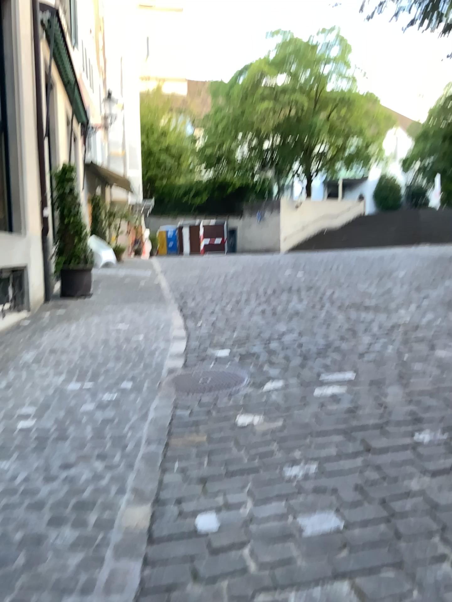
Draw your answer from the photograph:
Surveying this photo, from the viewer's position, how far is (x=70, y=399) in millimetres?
3695

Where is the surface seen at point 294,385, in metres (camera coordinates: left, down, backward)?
(-0.56, 0.74, -4.03)

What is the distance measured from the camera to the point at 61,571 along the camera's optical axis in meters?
1.88

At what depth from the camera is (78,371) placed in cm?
436

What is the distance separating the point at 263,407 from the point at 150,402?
2.77ft

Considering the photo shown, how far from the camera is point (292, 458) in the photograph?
2.76m

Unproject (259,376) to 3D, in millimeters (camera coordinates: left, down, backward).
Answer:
(-296, 714, -4355)

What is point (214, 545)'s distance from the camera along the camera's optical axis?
2025mm

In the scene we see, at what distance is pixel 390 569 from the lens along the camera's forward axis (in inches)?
73.9

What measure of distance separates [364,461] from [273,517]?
2.44 ft

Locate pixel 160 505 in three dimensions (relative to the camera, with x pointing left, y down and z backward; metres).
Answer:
(0.30, 0.99, -2.33)

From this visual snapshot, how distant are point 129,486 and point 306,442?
107cm

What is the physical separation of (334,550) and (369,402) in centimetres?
170

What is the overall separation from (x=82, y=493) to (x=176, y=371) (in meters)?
2.20

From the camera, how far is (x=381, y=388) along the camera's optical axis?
151 inches

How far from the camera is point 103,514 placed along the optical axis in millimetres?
2244

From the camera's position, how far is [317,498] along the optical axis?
7.69ft
